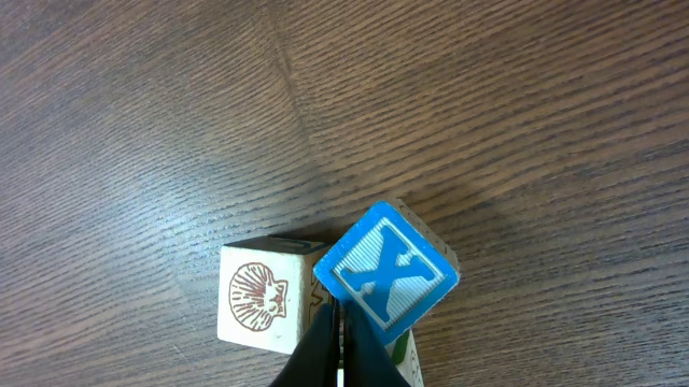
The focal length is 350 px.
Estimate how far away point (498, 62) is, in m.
0.114
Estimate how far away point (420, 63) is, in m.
0.121
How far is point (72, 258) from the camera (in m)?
0.168
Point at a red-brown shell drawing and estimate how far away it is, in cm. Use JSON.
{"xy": [256, 291], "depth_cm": 10.5}
